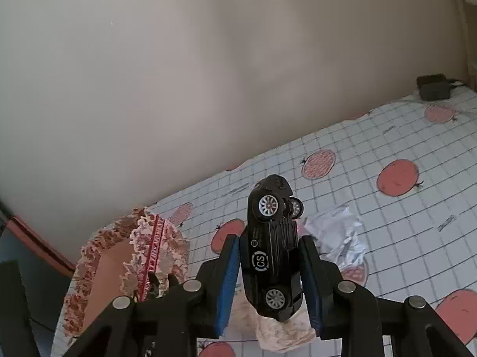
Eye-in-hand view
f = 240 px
Cutting away the image from the top down, is the black toy car gone before the black charger?
no
Would it be incorrect to say the black toy car sits farther from the lens than the black charger?
yes
With x counting up from the image's left edge, would assigning the black charger's x to the black toy car by mistake give an x that is too small or too large?
too large
Which direction, right or left from the camera's perspective, does the black charger travel if someone pushes it directly away from the black toy car?
right
